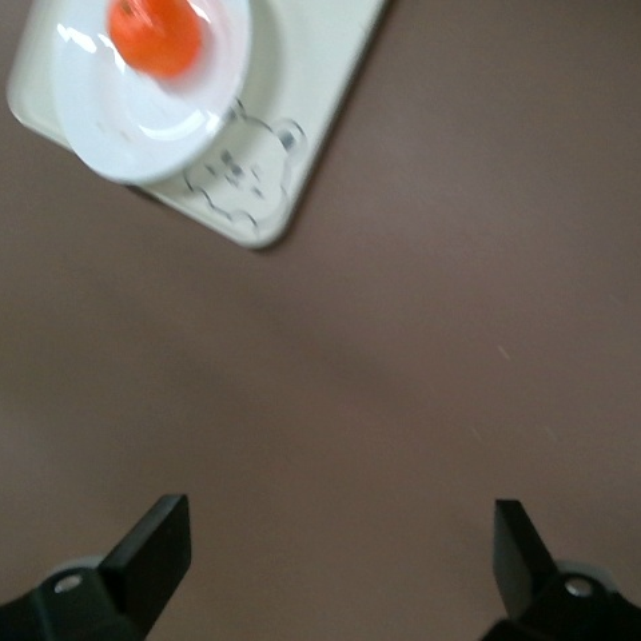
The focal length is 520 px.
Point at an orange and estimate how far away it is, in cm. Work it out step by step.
Pixel: (155, 34)
Edge pixels: (111, 39), (200, 39)
Size in pixels = 200 - 111 = 89 px
Physical size: about 7.3 cm
Distance = focal length * physical size / size in pixels = 520 * 7.3 / 89 = 42.7 cm
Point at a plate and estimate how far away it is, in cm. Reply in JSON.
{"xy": [138, 127], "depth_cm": 49.8}
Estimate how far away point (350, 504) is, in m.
0.42
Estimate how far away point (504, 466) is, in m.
0.37
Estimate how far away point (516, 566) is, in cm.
12.2
